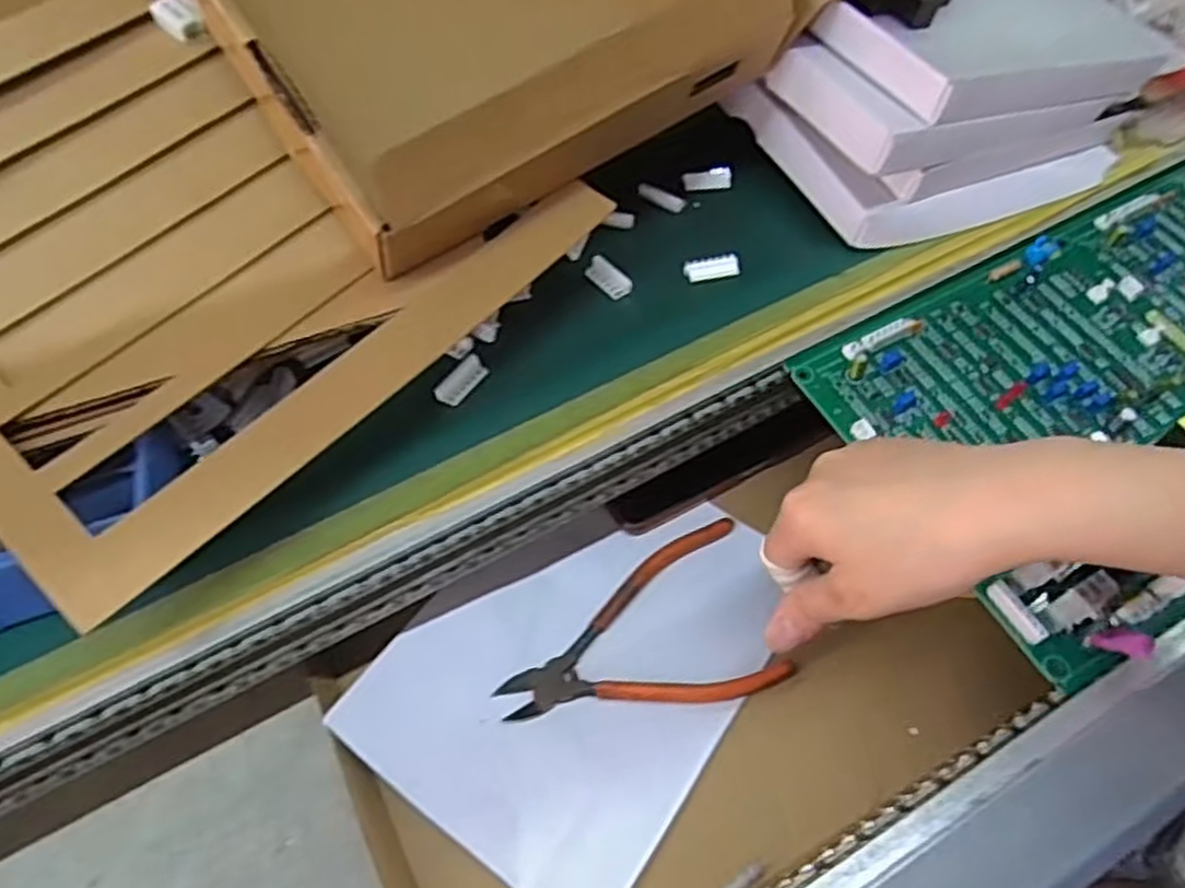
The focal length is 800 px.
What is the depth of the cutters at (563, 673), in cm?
43.0
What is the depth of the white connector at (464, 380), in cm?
39.2
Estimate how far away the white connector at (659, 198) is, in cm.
45.5
